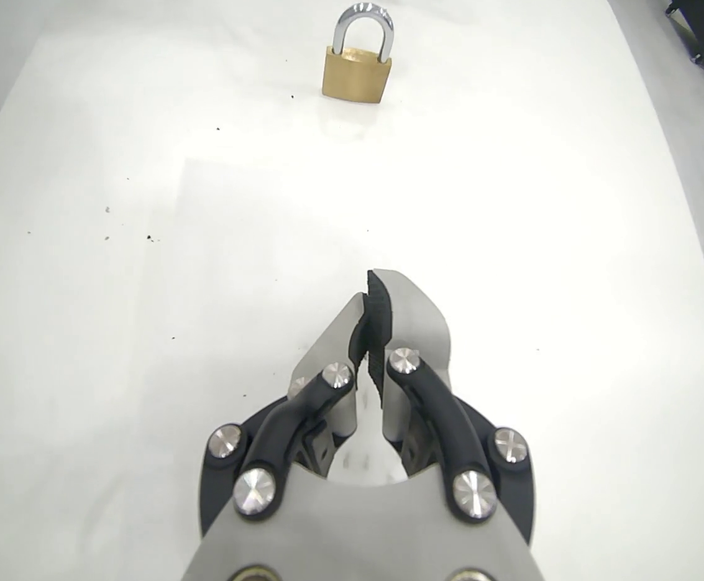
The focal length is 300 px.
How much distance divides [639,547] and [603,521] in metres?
0.040

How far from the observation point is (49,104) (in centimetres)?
17.6

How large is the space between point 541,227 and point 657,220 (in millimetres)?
149

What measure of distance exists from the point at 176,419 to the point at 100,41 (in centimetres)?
27.1

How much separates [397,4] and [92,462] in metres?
0.410

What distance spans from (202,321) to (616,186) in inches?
14.20

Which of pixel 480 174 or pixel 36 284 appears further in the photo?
pixel 480 174

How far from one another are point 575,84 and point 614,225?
6.43 inches

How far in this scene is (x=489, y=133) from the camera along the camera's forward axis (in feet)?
0.796

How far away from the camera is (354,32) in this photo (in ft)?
0.794

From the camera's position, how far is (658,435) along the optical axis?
20.1 centimetres

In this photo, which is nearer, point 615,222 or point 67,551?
point 67,551

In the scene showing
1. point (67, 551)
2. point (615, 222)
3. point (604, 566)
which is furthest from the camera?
point (615, 222)

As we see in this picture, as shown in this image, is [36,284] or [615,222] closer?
[36,284]

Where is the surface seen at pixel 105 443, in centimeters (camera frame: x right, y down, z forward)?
(-11.8, 7.4, 13.5)

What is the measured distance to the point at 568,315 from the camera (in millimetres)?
211

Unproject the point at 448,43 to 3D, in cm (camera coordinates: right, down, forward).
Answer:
(9.0, -22.8, 26.3)

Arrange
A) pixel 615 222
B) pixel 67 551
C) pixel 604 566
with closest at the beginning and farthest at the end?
pixel 67 551 → pixel 604 566 → pixel 615 222

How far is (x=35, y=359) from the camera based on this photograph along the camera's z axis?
0.455 feet

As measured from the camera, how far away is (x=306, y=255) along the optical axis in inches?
7.16

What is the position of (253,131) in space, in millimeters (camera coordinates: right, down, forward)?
(-66, -108, 199)

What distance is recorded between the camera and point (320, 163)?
0.663 ft

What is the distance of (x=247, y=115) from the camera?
201 millimetres
